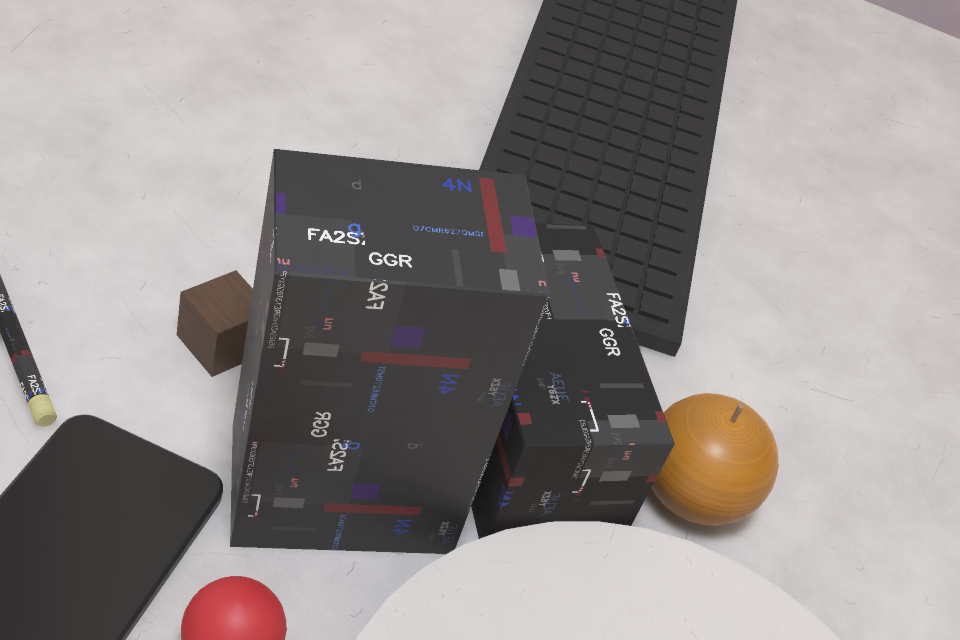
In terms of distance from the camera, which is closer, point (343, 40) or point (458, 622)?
point (458, 622)

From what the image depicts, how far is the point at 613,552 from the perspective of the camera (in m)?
0.57

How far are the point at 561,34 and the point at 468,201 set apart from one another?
39.5cm

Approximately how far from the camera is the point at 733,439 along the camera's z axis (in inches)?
22.93

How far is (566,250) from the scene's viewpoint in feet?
2.01

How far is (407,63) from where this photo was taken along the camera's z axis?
0.82m

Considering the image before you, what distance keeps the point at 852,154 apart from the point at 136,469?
1.714ft

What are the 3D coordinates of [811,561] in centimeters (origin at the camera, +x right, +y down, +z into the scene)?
(15.5, 11.3, 61.7)

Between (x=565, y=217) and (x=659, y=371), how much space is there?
4.08 inches

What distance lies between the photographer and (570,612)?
1.823 feet

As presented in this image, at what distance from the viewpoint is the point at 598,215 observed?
2.397ft

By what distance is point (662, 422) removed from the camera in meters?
0.55

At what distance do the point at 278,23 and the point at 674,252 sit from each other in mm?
289

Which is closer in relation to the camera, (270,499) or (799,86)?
(270,499)

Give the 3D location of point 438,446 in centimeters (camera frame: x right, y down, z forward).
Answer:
(-1.6, 5.0, 51.6)

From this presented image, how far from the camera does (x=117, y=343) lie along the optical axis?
2.009 ft

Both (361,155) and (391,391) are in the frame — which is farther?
(361,155)
